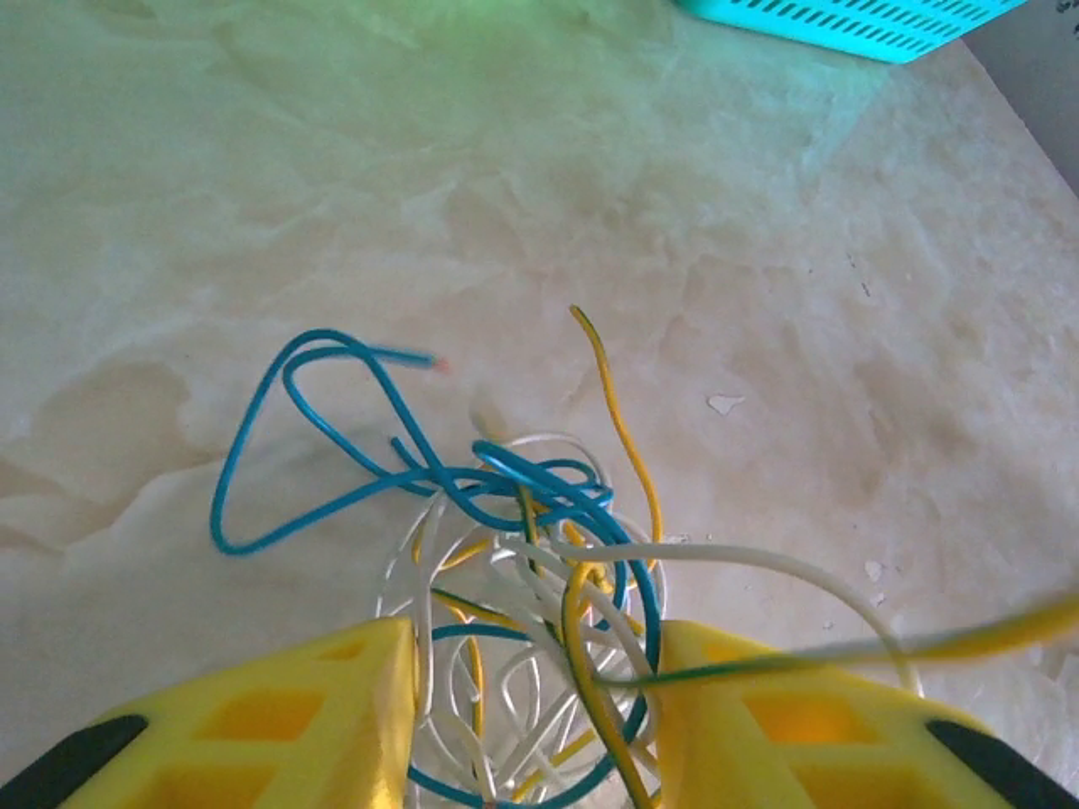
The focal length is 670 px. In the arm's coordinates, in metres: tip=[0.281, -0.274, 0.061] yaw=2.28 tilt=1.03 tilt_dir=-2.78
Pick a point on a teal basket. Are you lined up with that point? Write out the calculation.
Teal basket: pixel (879, 29)
Where the gripper would land if it went straight down: (420, 678)
Error right in the image ≈ 0.200 m
Error up in the image ≈ 0.305 m
Image right, in the arm's axes = (cos(yaw), sin(yaw)) = (cos(2.28), sin(2.28)) = (-0.651, 0.759)
Image up, in the arm's axes = (-sin(yaw), cos(yaw)) = (-0.759, -0.651)
Move = error right × image right + error up × image up = 0.200 × (-0.651, 0.759) + 0.305 × (-0.759, -0.651) = (-0.362, -0.047) m
Goal = tip + move = (0.281, -0.274) + (-0.362, -0.047) = (-0.081, -0.321) m
Distance to move = √((-0.362)² + (-0.047)²) = 0.365 m
Lined up (within 0.02 m)? 0.365 ≥ 0.02, so no
